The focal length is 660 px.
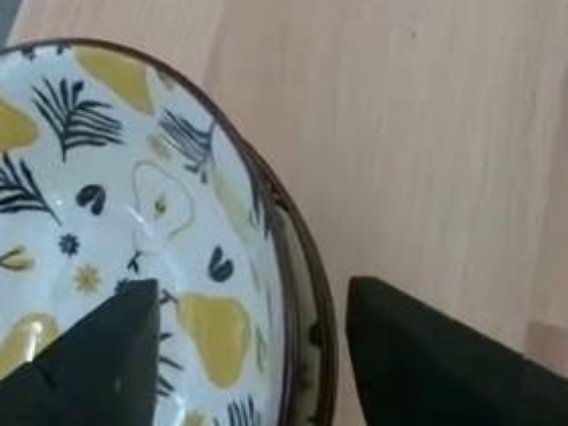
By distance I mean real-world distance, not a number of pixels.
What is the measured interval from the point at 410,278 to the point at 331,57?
0.074 m

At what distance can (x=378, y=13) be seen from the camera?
0.210 meters

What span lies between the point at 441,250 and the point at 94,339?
0.404ft

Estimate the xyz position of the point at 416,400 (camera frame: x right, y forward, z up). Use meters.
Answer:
(0.016, 0.085, -0.023)

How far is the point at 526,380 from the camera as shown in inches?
2.93

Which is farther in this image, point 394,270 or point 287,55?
point 287,55

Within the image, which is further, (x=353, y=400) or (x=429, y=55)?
(x=429, y=55)

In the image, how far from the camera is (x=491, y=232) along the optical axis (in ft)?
0.595

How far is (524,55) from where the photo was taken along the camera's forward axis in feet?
0.635

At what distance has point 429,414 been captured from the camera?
0.268 ft

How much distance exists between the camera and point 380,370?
9.5 centimetres

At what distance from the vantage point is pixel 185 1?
233 millimetres

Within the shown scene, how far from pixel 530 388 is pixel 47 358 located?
5.3cm

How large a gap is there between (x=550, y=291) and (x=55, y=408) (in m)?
0.290

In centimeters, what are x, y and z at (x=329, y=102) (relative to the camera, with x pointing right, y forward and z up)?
(1.3, 20.5, 3.4)

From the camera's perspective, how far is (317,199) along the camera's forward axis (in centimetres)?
19.6

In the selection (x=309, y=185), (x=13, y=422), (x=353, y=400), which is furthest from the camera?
(x=309, y=185)
